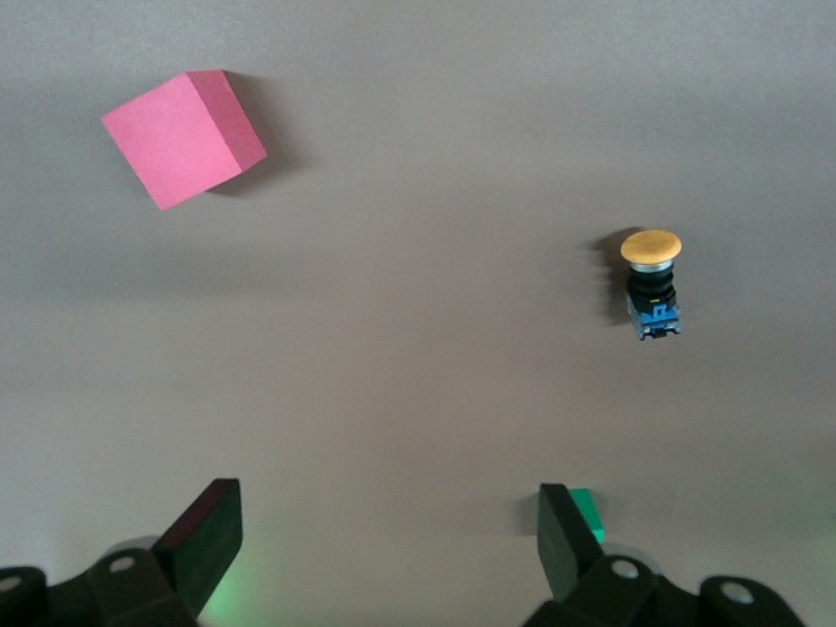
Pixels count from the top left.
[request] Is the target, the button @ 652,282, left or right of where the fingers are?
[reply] right
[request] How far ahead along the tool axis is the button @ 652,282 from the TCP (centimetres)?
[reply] 20.0 cm
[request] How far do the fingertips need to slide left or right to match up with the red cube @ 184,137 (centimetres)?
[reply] 12.5 cm to the left
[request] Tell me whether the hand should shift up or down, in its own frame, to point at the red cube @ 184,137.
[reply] up
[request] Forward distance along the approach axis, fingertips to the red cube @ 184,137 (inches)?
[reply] 5.4 in
